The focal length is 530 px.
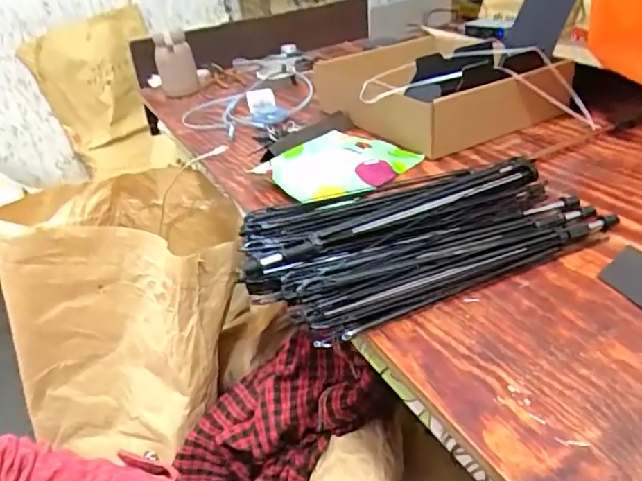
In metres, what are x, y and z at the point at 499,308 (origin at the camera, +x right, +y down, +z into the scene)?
(0.153, 0.058, 0.457)

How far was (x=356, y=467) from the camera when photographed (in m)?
0.609

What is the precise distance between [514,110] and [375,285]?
481 mm

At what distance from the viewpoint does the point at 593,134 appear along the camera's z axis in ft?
2.461

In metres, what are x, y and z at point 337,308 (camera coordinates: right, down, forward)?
(0.014, 0.056, 0.437)

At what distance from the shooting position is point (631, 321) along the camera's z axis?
43.2cm

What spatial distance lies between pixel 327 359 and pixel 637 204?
411mm

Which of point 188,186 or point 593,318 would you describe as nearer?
point 593,318

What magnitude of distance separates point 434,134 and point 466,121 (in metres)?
0.052

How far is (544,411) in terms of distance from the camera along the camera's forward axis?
0.362 m

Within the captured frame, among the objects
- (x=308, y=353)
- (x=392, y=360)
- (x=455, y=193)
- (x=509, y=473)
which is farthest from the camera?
(x=308, y=353)

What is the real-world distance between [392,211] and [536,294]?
0.510 ft

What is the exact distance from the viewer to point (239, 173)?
79.7 centimetres

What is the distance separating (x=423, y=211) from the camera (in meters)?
0.535

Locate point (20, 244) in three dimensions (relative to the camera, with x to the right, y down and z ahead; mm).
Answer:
(-423, 5, 748)

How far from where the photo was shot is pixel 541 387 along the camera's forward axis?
0.381 metres

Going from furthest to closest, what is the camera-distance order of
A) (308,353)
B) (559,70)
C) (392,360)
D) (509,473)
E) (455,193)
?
(559,70), (308,353), (455,193), (392,360), (509,473)

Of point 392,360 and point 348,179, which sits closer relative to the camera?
point 392,360

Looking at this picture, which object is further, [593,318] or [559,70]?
[559,70]

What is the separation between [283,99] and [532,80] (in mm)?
520

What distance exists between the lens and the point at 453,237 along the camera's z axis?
51.5cm

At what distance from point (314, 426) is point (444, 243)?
11.94 inches

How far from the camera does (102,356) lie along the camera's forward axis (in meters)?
0.850
